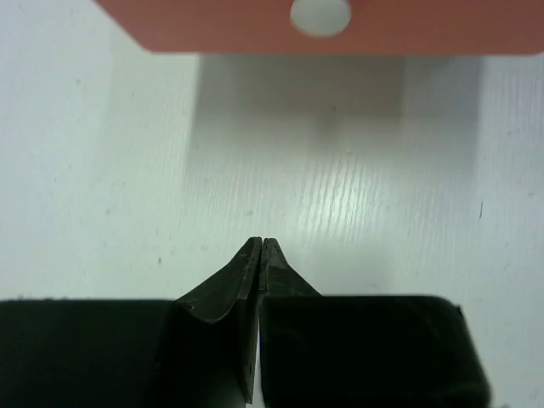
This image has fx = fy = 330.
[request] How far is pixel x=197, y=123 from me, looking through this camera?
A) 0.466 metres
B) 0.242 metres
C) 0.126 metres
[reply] B)
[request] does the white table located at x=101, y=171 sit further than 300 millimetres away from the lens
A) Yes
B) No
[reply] B)
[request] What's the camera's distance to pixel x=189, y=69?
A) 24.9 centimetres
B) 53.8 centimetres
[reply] A)
